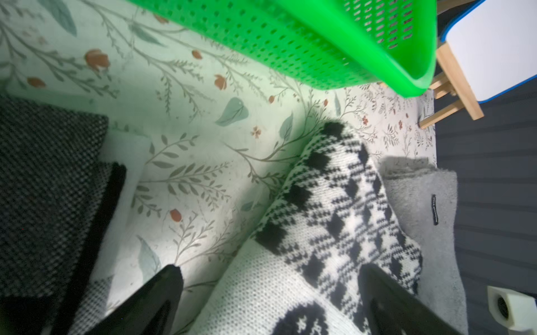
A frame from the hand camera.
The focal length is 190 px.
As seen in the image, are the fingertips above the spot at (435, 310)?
Yes

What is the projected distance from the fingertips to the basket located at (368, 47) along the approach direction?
Roughly 5.5 cm

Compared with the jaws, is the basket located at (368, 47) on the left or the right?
Right

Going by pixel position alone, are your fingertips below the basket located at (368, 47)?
Yes

